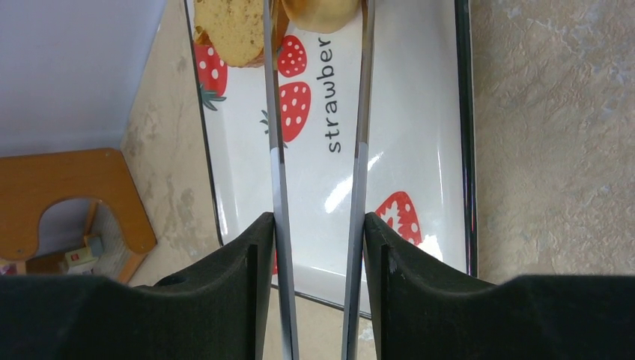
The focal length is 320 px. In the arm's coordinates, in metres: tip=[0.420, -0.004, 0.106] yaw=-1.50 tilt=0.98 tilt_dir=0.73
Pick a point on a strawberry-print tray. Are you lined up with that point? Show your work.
Strawberry-print tray: at (415, 194)
Going straight down, the gripper lands at: (410, 191)
Error right in the picture ≈ 0.005 m
Error up in the picture ≈ -0.002 m
Picture right, in the arm's axes = (cos(yaw), sin(yaw)) = (cos(-1.50), sin(-1.50)) = (0.071, -0.997)
Picture up, in the arm's axes = (-sin(yaw), cos(yaw)) = (0.997, 0.071)
Move = error right × picture right + error up × picture up = 0.005 × (0.071, -0.997) + (-0.002) × (0.997, 0.071) = (-0.002, -0.005) m
New position = tip + move = (0.420, -0.004) + (-0.002, -0.005) = (0.418, -0.009) m
Distance to move = √((-0.002)² + (-0.005)²) = 0.005 m
Lined up (within 0.02 m)? 0.005 < 0.02, so yes
